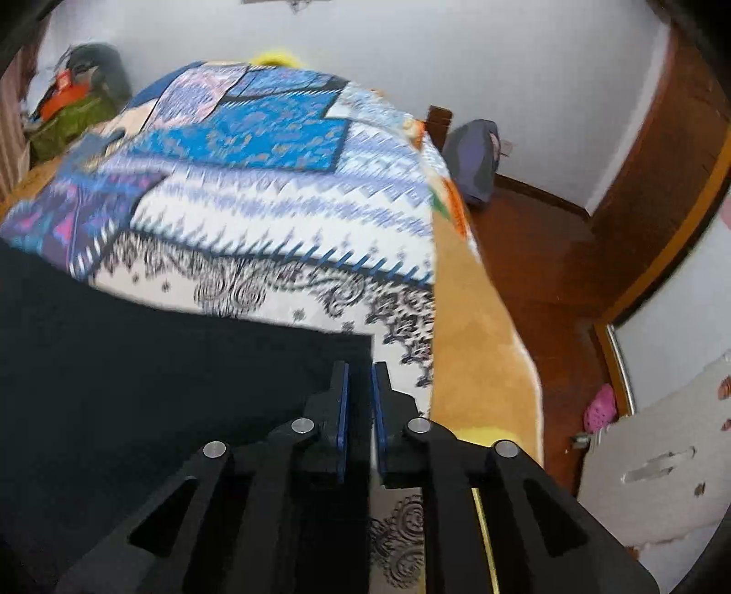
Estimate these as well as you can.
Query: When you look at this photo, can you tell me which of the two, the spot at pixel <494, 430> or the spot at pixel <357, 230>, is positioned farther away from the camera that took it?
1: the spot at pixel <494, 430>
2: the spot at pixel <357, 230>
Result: 2
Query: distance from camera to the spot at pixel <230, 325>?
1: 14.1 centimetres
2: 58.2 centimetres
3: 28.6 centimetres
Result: 1
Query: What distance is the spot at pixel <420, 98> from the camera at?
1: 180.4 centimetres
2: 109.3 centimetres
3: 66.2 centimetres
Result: 2
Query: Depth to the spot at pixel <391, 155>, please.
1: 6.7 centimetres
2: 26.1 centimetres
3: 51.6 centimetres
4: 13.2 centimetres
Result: 2
